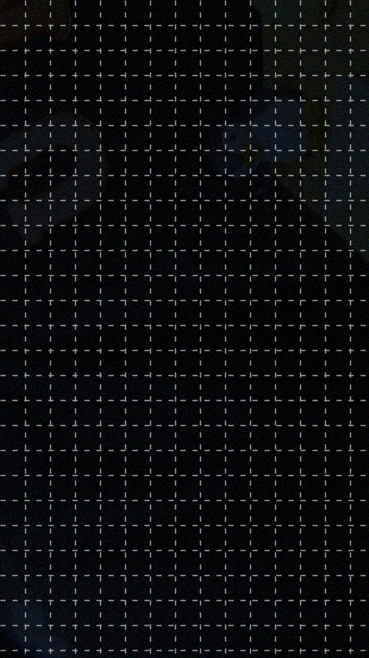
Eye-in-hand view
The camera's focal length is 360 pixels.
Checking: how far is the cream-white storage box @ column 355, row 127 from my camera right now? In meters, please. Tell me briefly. Around 0.286 m.
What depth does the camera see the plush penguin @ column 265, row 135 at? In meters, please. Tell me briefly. Close to 0.509 m.
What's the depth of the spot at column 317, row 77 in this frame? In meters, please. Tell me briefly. Approximately 0.441 m.
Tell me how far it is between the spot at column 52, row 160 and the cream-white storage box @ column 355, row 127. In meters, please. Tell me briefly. roughly 0.664 m
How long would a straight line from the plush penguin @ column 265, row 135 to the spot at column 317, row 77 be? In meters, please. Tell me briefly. About 0.146 m apart.
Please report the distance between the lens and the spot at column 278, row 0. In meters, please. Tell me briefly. 0.299 m, roughly.
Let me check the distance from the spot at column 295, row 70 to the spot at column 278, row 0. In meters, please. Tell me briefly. Looks like 0.203 m.
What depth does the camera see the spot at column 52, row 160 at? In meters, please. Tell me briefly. Depth: 0.665 m.
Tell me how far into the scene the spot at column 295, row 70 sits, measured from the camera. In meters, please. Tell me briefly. Its depth is about 0.478 m.
